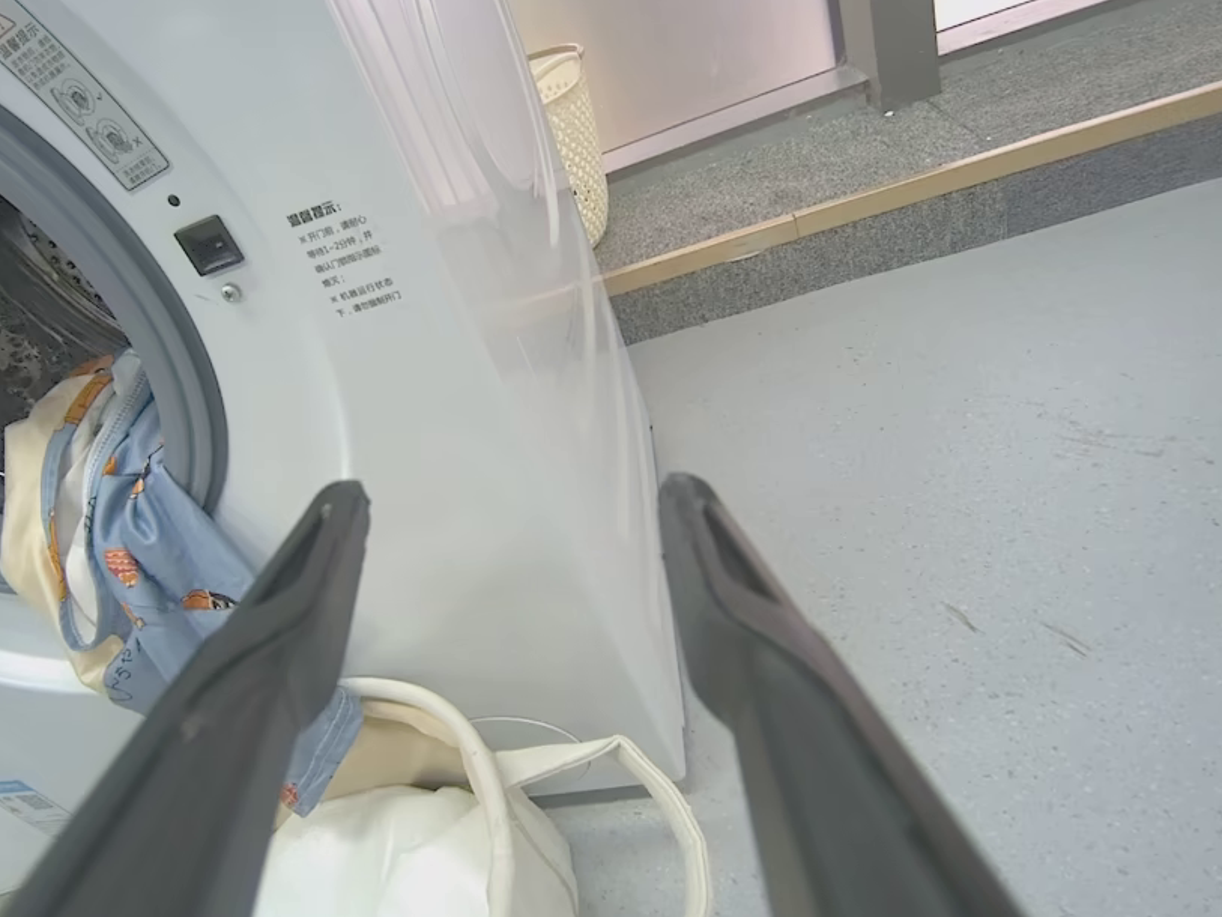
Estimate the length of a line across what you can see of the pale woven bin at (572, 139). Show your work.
True size ≈ 25.8 cm
Endpoints: (553, 46), (594, 244)
Size in pixels = √((594 - 553)² + (244 - 46)²) = 202 px
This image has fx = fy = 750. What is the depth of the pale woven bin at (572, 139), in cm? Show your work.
Distance = focal length · true size / size in pixels = 750 · 25.8 / 202 = 95.8 cm
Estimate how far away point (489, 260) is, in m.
0.361
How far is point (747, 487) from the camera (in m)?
0.765
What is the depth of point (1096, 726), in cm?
48.3
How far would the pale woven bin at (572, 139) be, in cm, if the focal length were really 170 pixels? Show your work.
Distance = focal length · true size / size in pixels = 170 · 25.8 / 202 = 21.7 cm
